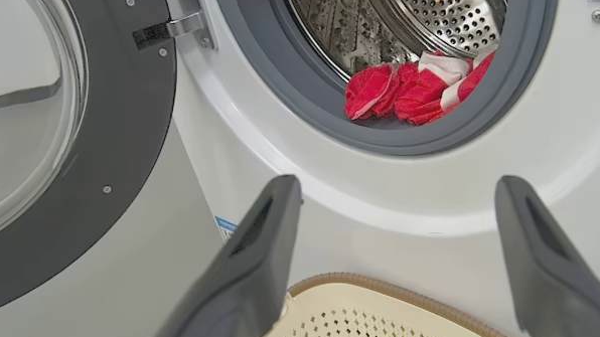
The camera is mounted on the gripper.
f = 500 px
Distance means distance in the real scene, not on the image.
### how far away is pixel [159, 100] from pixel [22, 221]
Approx. 15.8 centimeters

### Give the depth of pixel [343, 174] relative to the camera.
Approx. 51.2 centimeters

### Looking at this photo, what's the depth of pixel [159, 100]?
Approx. 51.4 centimeters

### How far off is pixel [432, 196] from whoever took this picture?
Approx. 44.5 centimeters

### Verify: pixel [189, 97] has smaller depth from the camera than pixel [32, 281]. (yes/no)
No

